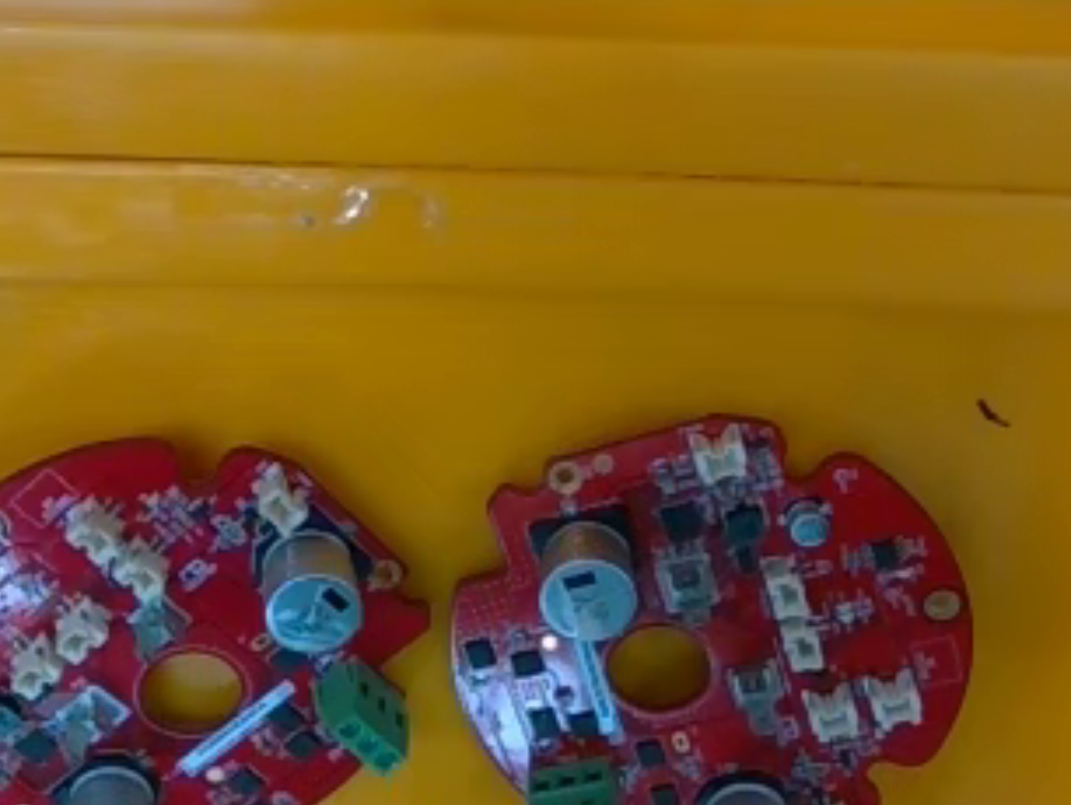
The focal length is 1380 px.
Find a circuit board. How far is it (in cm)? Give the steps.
Position in the image: (831, 624)
Edge pixels: (453, 638), (971, 638)
Apparent size = 971 - 453 = 518 px
Real size ≈ 9.2 cm
Depth = focal length * real size / apparent size = 1380 * 9.2 / 518 = 24.5 cm
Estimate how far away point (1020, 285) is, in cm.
16.6
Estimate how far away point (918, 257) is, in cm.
16.5
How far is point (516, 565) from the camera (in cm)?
24.8
